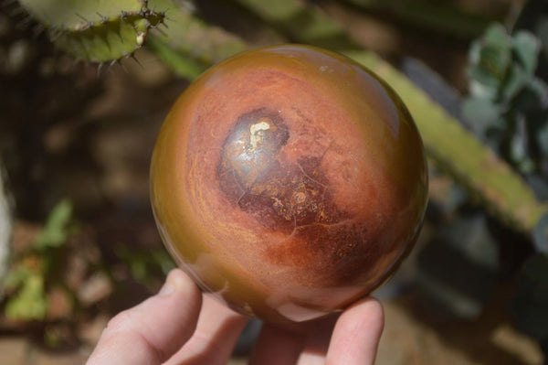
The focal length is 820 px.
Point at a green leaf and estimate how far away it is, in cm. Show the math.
Location: (490, 61)
Edge pixels: (481, 95), (499, 24)
Span in the image = sqrt((499 - 481)^2 + (95 - 24)^2) = 73 px
True span: about 3.6 cm
Depth = focal length * true span / span in the image = 820 * 3.6 / 73 = 40.4 cm
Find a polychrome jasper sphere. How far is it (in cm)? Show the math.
Location: (288, 182)
Edge pixels: (153, 160), (425, 204)
Span in the image = sqrt((425 - 153)^2 + (204 - 160)^2) = 276 px
True span: about 9.5 cm
Depth = focal length * true span / span in the image = 820 * 9.5 / 276 = 28.2 cm
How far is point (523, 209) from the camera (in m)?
0.42
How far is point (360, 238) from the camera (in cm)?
28.1
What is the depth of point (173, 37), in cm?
36.9
